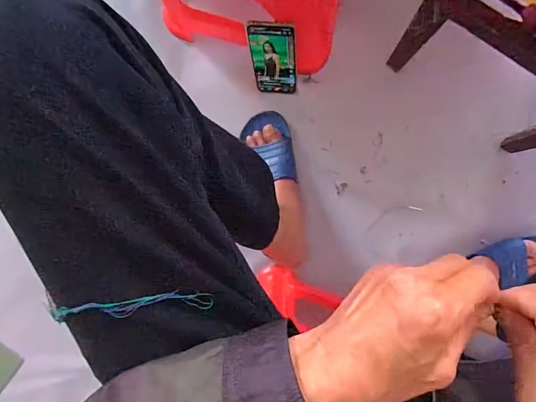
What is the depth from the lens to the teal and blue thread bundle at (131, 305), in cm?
27.5
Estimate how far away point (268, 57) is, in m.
0.624
